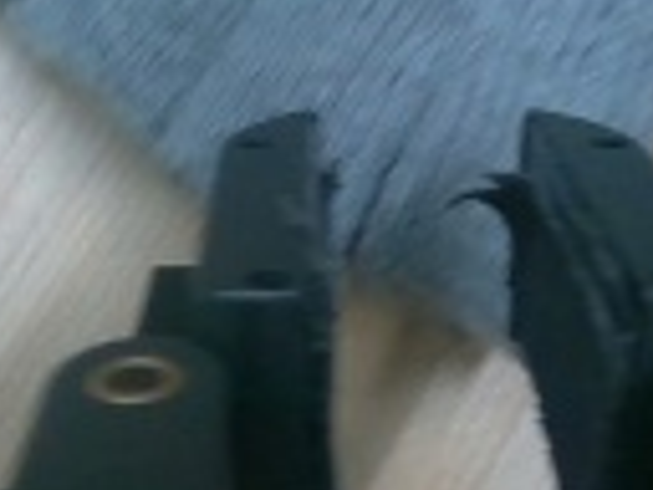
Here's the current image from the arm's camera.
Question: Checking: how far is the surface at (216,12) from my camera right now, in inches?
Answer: approximately 5.3 inches

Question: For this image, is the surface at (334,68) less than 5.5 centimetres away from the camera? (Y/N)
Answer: N

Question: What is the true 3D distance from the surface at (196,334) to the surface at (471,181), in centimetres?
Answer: approximately 4.9 centimetres

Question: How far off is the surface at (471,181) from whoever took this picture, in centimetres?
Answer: approximately 12.0 centimetres

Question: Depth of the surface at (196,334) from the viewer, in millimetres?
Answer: approximately 80 millimetres

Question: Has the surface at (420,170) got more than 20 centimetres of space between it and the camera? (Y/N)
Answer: N

